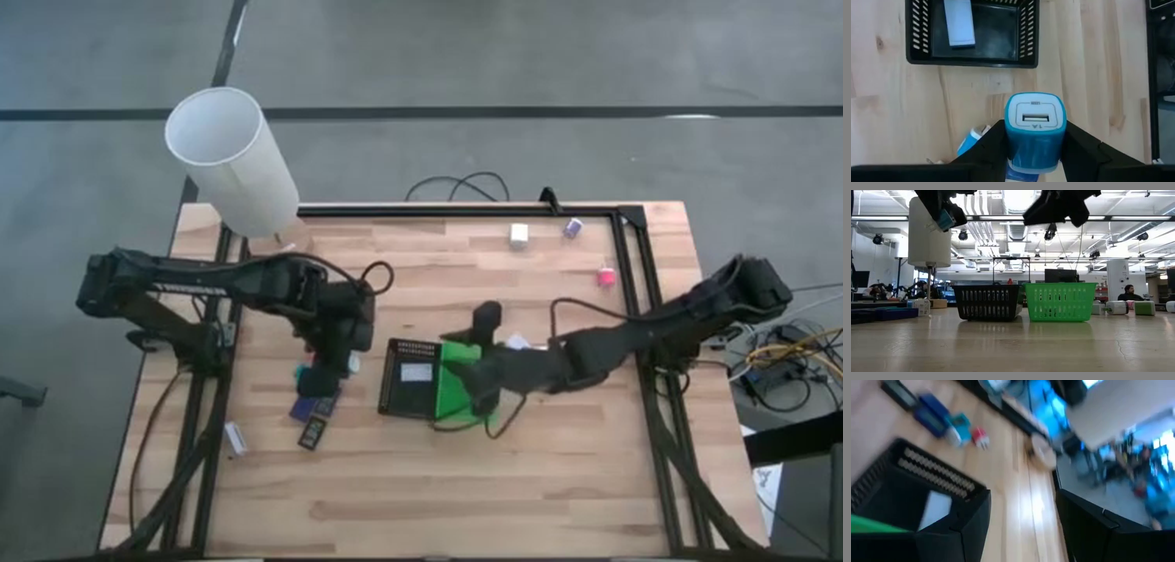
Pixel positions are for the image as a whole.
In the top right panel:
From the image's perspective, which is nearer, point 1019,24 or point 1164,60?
point 1019,24

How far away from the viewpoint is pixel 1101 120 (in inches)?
12.78

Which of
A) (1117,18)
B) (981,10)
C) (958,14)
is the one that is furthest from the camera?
(1117,18)

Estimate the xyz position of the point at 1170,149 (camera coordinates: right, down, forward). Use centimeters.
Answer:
(112.6, 41.3, 122.9)

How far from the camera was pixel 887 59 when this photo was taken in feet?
0.808

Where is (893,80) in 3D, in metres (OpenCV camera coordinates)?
(-0.163, -0.015, 0.249)

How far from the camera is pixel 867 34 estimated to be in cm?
24.0

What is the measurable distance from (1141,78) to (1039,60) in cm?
21.2

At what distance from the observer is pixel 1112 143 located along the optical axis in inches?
13.06

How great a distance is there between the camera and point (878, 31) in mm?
243

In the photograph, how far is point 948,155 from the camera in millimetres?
268

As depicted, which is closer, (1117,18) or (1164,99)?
(1117,18)

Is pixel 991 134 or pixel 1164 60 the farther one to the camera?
pixel 1164 60

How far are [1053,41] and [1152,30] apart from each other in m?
0.209

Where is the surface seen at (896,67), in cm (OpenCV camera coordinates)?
(-16.0, -3.2, 24.9)

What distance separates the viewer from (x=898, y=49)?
0.248m

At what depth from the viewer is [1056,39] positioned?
0.979ft

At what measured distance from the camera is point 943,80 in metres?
0.263

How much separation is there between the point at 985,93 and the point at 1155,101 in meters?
0.335

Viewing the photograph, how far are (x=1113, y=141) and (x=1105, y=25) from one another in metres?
0.216

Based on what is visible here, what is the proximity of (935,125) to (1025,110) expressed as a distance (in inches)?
8.53

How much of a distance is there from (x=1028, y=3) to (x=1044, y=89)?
0.432 ft

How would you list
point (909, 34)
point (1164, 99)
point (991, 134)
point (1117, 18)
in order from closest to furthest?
point (991, 134) < point (909, 34) < point (1117, 18) < point (1164, 99)
